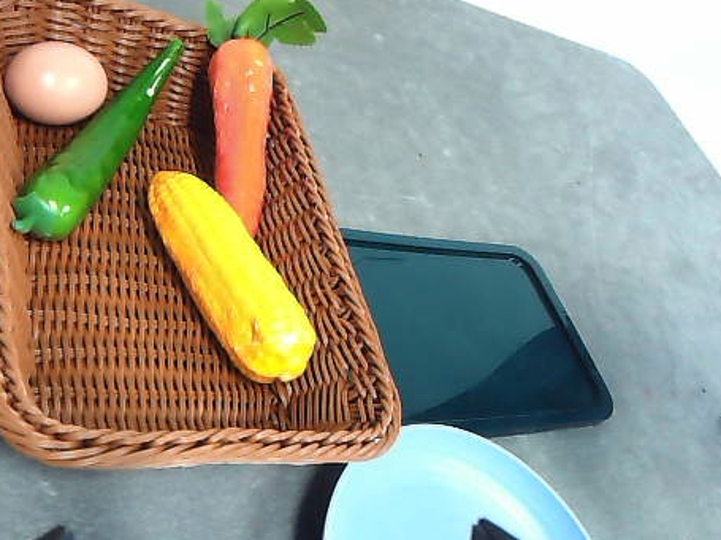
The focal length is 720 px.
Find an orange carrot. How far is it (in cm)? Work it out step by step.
Position in the image: (243, 110)
Opposite edges: (216, 136), (267, 136)
Apparent size = 267 − 216 = 51 px
Real size ≈ 3.1 cm
Depth = focal length × real size ÷ apparent size = 720 × 3.1 ÷ 51 = 43.8 cm
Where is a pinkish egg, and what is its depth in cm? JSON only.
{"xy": [56, 81], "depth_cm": 39.5}
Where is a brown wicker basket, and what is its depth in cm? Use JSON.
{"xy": [184, 448], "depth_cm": 28.7}
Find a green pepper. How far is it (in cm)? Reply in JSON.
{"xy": [92, 146], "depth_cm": 38.7}
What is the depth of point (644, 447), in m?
0.561
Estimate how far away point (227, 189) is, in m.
0.425
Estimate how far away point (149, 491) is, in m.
0.344
